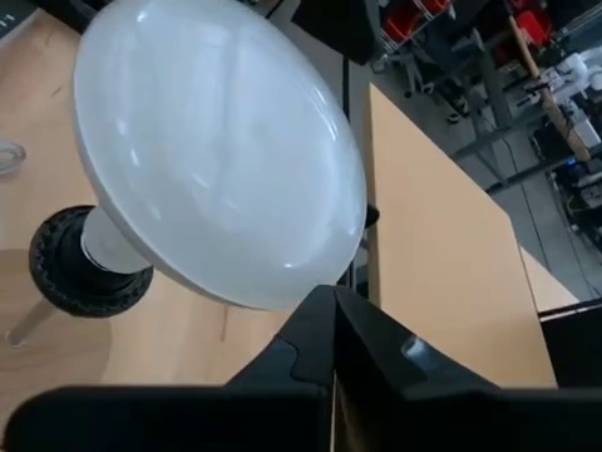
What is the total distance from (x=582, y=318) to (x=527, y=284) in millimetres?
156

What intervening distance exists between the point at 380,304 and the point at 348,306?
552 millimetres

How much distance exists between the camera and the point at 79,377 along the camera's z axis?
31.0 cm

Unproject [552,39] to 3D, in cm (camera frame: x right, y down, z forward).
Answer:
(195.0, -144.6, 312.3)

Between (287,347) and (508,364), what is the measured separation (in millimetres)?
942

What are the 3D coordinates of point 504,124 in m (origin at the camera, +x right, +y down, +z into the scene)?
(1.459, -0.724, 2.892)

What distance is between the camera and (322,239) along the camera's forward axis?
0.127m

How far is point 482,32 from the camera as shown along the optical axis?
3347mm

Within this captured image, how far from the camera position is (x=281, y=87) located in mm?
128

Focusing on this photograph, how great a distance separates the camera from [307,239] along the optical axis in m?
0.124

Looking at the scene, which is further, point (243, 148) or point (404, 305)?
point (404, 305)

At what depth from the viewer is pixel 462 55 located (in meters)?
3.416

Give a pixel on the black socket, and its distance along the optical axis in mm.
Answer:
(83,269), 174 mm

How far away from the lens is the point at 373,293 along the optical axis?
0.633 m

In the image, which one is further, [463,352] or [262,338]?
[463,352]

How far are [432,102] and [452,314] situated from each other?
11.106 feet

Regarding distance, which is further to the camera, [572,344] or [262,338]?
[572,344]

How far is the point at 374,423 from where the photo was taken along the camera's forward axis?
0.220 ft
